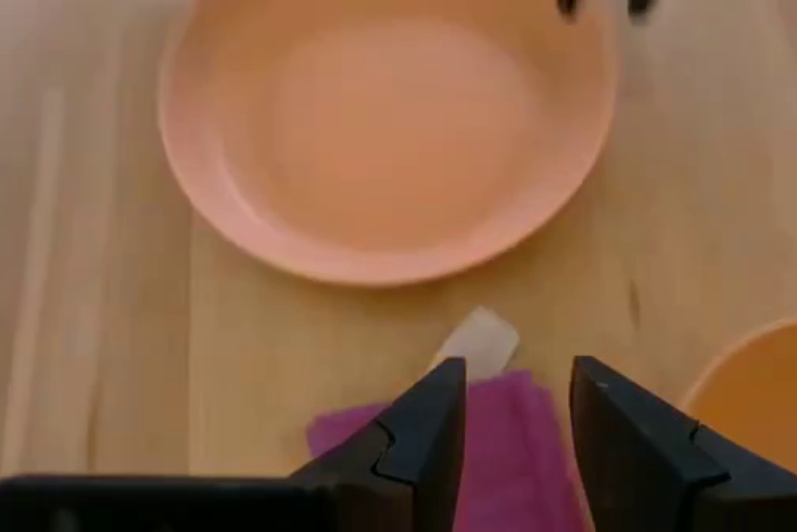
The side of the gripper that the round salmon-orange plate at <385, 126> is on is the left.
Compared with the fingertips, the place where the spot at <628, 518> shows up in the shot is lower.
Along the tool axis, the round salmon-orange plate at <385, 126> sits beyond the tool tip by 21.3 centimetres.
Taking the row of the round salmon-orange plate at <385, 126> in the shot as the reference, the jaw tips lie below it.
